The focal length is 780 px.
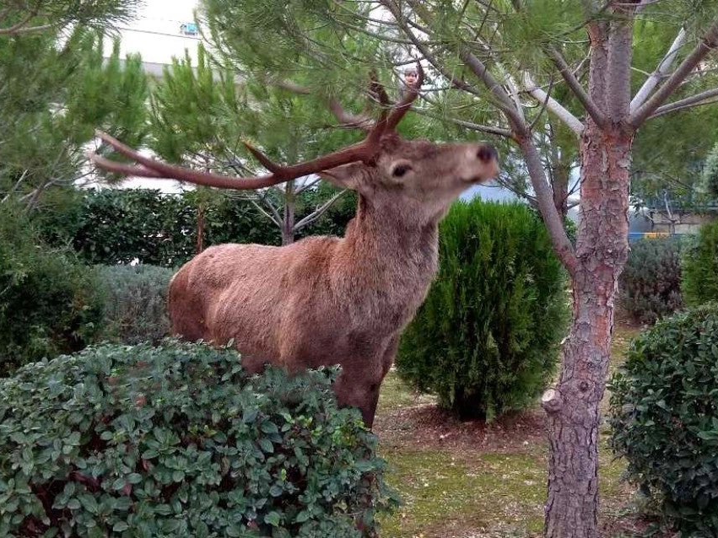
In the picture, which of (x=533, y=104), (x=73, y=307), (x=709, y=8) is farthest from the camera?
(x=73, y=307)

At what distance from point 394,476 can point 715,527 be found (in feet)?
7.81

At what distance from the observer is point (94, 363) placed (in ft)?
9.43

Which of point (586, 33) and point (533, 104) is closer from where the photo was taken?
point (586, 33)

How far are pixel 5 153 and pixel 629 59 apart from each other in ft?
20.6

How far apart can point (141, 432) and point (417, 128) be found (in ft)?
12.7

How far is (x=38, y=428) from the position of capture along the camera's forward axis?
262cm

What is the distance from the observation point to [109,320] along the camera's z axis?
6691 mm

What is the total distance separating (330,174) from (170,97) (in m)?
6.19

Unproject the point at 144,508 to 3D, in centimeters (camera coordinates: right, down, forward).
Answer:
(-70, 78, 255)

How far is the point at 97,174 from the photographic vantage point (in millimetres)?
8878

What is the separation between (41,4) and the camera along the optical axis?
349 centimetres

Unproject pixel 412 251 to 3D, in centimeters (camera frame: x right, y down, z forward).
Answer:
(26, -8, 378)

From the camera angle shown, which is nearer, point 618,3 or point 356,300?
point 618,3

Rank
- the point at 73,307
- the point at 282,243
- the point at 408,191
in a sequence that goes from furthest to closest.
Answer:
the point at 282,243
the point at 73,307
the point at 408,191

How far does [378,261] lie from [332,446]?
1.17 metres

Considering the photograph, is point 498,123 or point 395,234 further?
point 498,123

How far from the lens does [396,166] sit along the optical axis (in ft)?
12.2

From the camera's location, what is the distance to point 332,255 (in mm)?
4076

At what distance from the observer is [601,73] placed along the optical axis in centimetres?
371

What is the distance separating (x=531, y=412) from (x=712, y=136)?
619cm

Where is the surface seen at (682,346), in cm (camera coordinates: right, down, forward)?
(169, 40, 407)

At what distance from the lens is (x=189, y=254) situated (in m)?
12.4
